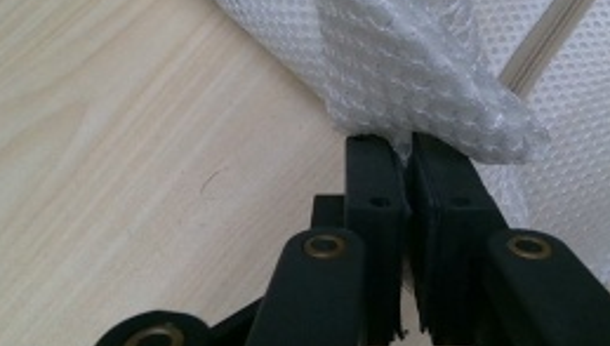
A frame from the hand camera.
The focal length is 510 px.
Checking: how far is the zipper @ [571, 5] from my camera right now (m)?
Its depth is about 0.17 m.
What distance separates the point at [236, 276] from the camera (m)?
About 0.17 m from the camera.
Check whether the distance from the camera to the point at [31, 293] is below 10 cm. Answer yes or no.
no
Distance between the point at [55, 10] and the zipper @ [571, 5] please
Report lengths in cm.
Approximately 20 cm.
